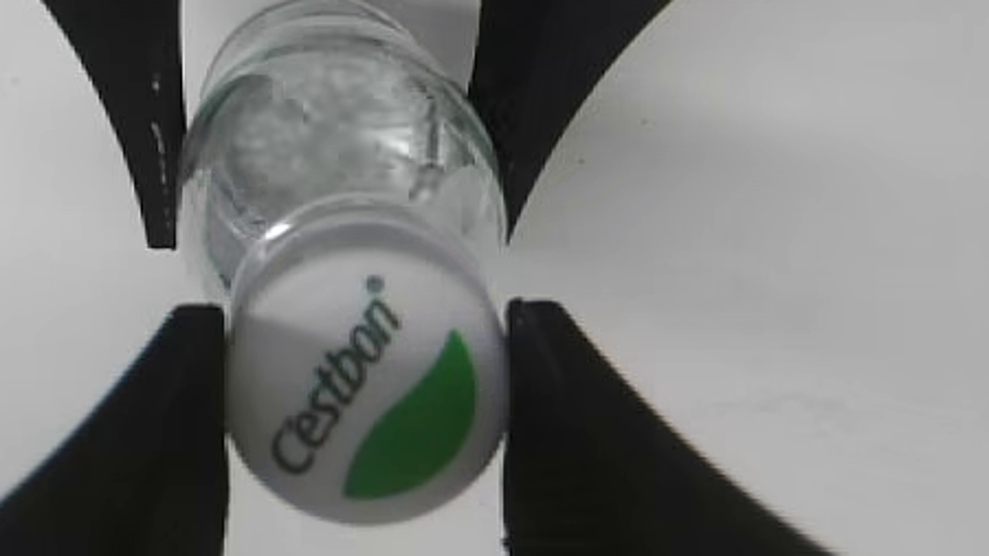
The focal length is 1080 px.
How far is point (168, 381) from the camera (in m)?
0.098
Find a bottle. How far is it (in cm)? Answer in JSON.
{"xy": [341, 209], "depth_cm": 12.0}
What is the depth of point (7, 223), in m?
0.280
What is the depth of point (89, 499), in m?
0.080
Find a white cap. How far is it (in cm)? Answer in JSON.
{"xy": [365, 346], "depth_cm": 11.2}
